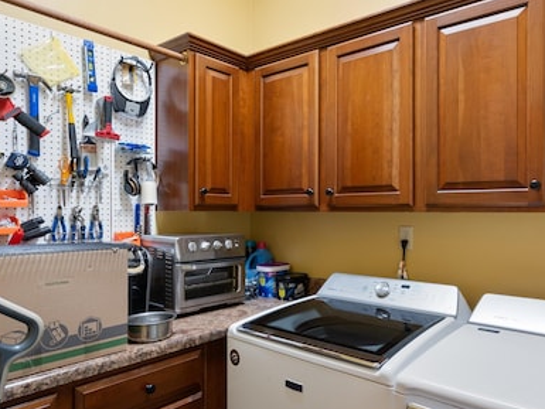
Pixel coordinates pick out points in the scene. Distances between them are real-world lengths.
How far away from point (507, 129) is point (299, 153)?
961 millimetres

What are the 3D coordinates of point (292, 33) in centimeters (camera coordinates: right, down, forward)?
(14, -106, 256)

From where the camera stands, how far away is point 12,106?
5.76 ft

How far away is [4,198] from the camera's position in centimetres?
175

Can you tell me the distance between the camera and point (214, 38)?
102 inches

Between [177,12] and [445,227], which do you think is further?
[177,12]

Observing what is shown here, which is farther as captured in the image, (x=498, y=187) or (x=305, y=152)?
(x=305, y=152)

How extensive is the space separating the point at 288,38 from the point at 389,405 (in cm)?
218

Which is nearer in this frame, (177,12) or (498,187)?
(498,187)

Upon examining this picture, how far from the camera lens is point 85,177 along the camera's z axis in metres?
1.97

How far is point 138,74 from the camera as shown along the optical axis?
216cm

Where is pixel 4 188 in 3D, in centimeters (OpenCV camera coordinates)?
(-104, -6, 178)

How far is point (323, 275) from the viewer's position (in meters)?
2.35

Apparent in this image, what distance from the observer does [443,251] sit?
1.85 m

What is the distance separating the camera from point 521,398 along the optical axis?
2.99 ft

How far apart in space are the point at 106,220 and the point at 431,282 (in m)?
1.57

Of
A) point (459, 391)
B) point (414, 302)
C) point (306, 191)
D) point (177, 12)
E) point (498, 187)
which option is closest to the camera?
point (459, 391)

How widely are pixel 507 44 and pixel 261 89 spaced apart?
1.23 m

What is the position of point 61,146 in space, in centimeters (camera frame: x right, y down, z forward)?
(-90, -25, 192)

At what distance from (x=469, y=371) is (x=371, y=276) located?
3.12 feet

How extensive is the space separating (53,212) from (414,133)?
61.6 inches

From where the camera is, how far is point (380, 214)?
207 centimetres

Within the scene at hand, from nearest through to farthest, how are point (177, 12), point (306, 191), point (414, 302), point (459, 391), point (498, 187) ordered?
point (459, 391), point (498, 187), point (414, 302), point (306, 191), point (177, 12)
